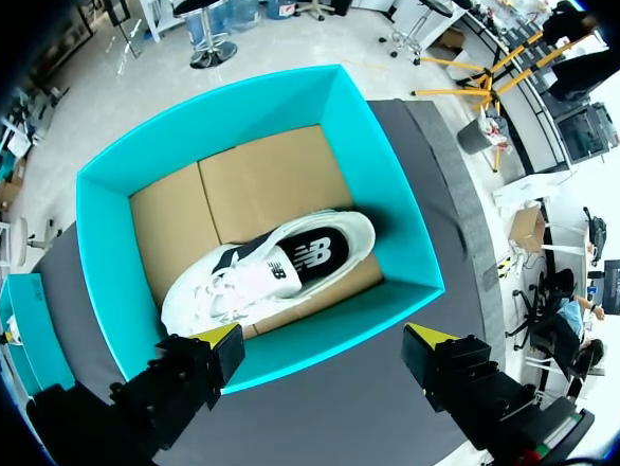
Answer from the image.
In this picture, how far from the camera is the spot at 258,392?
1: 482 mm
2: 1363 mm
3: 811 mm
4: 287 mm

4: 287 mm

Quick one: depth of the spot at 364,133?
1: 839 mm
2: 239 mm
3: 128 mm
4: 448 mm

2: 239 mm

Which is nearer to the camera, would you say: the spot at 444,118 or the spot at 365,226?
1: the spot at 365,226
2: the spot at 444,118

1: the spot at 365,226

Which one is more in the foreground, the spot at 479,161 or the spot at 276,271?
1: the spot at 479,161
2: the spot at 276,271

2: the spot at 276,271

